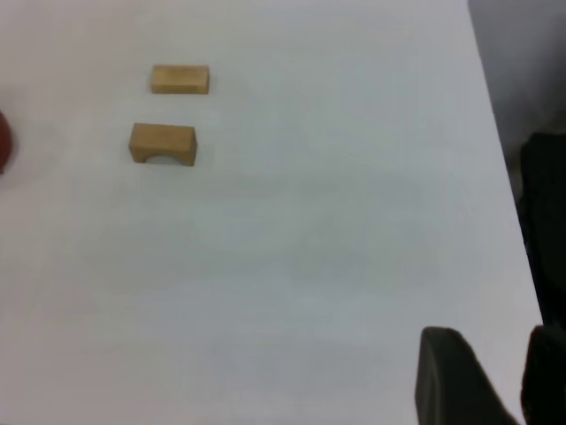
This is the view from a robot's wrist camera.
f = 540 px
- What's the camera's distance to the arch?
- 538 mm.
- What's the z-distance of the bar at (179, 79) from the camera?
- 609 mm.
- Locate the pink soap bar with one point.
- Not in view.
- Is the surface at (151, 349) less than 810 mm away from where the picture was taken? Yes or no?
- Yes.
